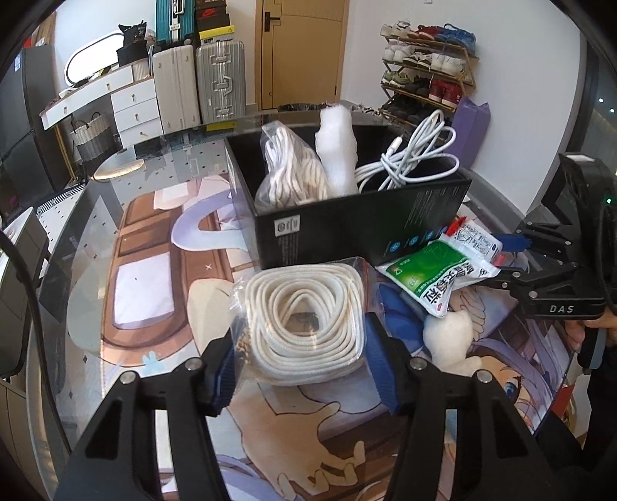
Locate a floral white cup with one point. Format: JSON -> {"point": null}
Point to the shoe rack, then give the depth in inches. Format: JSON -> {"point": [428, 73], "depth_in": 42.4}
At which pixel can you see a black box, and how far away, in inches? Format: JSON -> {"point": [362, 227], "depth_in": 5.5}
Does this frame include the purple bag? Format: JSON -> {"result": true}
